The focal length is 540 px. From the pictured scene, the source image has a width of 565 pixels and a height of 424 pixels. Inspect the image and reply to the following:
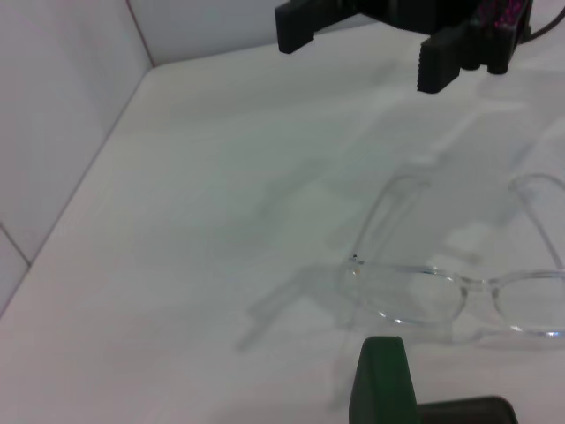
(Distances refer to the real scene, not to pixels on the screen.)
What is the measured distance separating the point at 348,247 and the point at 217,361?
126 mm

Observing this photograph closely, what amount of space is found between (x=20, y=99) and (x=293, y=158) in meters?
0.244

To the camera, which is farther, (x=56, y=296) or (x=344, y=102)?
(x=344, y=102)

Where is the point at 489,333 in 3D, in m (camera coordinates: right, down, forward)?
(0.124, 0.069, 0.315)

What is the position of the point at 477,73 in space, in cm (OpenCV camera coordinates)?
(20.2, -14.2, 54.5)

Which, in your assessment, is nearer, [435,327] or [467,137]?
[435,327]

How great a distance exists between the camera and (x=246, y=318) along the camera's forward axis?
37.0 centimetres

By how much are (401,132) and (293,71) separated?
20.4 centimetres

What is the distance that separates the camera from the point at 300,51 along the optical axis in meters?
0.686

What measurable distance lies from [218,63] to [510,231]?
0.470 metres

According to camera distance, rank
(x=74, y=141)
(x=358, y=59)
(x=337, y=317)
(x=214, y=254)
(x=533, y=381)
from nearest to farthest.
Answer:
(x=533, y=381) < (x=337, y=317) < (x=214, y=254) < (x=74, y=141) < (x=358, y=59)

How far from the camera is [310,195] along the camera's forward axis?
457mm

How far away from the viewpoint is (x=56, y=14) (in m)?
0.532

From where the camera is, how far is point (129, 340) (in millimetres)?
379

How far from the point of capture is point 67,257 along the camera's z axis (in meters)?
0.466

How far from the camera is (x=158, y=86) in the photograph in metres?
0.703

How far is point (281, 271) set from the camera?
0.397 meters

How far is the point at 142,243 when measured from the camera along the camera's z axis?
1.508 feet

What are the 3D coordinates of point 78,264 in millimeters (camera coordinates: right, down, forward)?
(-167, 42, 457)

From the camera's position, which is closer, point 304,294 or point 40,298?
point 304,294

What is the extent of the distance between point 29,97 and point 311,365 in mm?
342

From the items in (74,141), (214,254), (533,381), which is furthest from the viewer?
(74,141)

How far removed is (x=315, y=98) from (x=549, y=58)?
0.232m
